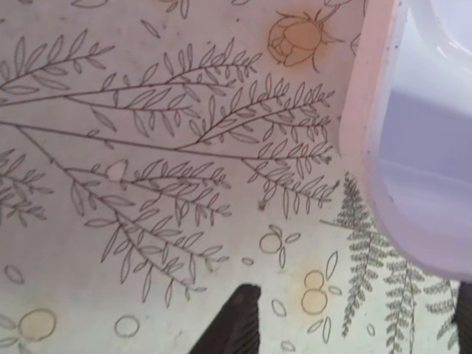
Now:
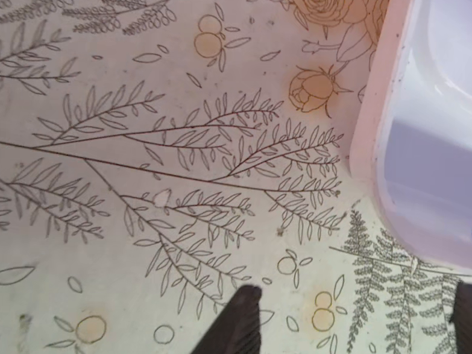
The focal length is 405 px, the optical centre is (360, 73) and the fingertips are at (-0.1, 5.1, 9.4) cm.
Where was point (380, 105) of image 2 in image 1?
[373, 78]
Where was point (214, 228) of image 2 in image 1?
[183, 204]
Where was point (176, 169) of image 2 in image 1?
[133, 136]
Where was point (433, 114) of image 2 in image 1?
[437, 78]
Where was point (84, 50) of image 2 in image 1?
out of view
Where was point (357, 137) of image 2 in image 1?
[350, 99]
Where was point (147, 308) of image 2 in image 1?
[106, 297]
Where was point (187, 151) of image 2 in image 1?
[146, 114]
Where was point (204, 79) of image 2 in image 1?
[163, 28]
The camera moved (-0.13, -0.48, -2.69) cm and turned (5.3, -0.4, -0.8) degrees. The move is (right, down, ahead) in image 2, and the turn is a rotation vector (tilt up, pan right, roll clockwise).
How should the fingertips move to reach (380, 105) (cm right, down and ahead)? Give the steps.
Same point in image 1: (373, 78)
Lens distortion: small, but non-square pixels can throw off triangulation
Estimated depth ≈ 13.7 cm
Right of the camera = (x - centre x) × depth / focal length = (380 - 360) × 13.7 / 405 = 0.7 cm
Down from the camera = (y - centre y) × depth / focal length = (105 - 73) × 13.7 / 405 = 1.1 cm
From the fingertips = (right, down, depth) - fingertips = (0.7, 1.1, 13.7) - (-0.1, 5.1, 9.4) = (0.8, -4.0, 4.3) cm
Would the fingertips close on that exact spot? no
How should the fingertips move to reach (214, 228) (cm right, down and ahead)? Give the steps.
Same point in image 1: (183, 204)
Lens distortion: small
With the camera's turn undone = (183, 204) rotated by (-5.3, 0.4, 0.8) degrees = (178, 244)
Parallax in x = 178 - 214 = -36 px
Pixels from centre = 178 - 360 = -182 px
Depth = (focal length × move right - pixels from centre × move ahead) / parallax = (405 × (-0.13) - (-182) × (-2.69)) / (-36) = (-52.65 - 489.58) / (-36) = -542.23 / (-36) = 15.1 cm
Right of the camera ≈ -5.4 cm
Down from the camera ≈ 5.4 cm
From the fingertips = (right, down, depth) - fingertips = (-5.4, 5.4, 15.1) - (-0.1, 5.1, 9.4) = (-5.3, 0.3, 5.7) cm
Would the fingertips close on that exact spot? no
